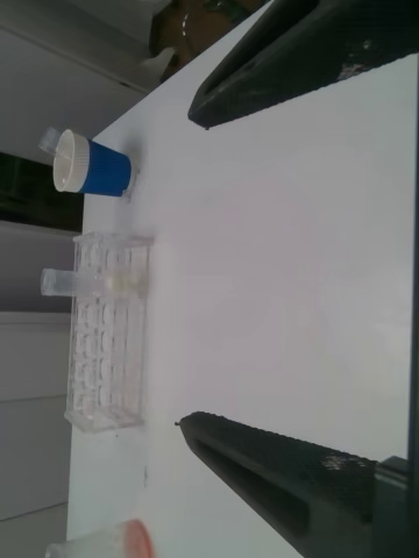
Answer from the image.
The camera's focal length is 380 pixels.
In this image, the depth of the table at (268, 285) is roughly 32.5 centimeters.
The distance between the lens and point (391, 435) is 23.5 centimeters.
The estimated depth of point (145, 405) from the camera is 46.3 centimeters.
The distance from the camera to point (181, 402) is 40.9 centimeters.
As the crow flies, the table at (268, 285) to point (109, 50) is 171.1 centimeters.
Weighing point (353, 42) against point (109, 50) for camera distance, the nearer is point (353, 42).
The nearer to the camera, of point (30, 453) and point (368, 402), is point (368, 402).
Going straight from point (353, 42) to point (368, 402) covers 22.7 centimeters.
